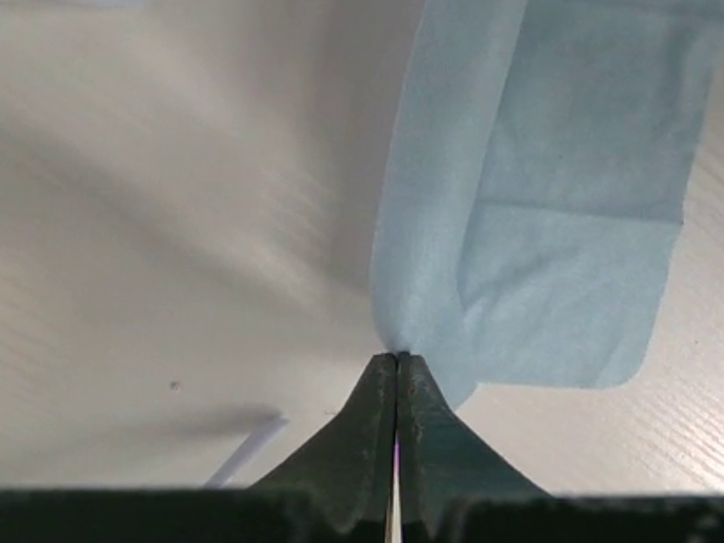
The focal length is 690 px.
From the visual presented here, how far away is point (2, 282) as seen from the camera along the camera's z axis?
7.29 inches

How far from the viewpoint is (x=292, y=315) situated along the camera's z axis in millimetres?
191

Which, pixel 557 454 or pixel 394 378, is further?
pixel 557 454

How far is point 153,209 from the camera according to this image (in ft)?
0.598

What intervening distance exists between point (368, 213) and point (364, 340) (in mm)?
36

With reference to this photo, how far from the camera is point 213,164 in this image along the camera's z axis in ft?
0.591

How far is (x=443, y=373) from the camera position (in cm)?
19.4

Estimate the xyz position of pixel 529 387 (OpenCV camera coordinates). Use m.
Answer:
(0.050, 0.034, 0.201)

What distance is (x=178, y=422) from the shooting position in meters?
0.198

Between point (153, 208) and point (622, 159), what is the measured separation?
0.415 ft

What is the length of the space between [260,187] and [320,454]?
4.10 inches

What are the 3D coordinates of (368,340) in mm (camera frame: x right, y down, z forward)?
(2, 19, 194)

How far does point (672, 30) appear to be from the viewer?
17.7cm

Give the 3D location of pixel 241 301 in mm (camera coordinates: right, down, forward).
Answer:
(-33, 8, 190)

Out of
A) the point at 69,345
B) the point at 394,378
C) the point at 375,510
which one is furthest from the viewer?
the point at 69,345

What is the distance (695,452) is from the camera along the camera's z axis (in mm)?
210

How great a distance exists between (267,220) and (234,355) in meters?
0.040

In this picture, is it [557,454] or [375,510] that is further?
[557,454]

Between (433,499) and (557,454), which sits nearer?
(433,499)

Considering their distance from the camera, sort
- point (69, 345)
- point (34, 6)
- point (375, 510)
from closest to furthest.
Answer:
point (375, 510) → point (34, 6) → point (69, 345)

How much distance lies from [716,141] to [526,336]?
76mm

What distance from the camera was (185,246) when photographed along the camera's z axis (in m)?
0.185

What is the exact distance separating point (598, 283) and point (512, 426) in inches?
1.96
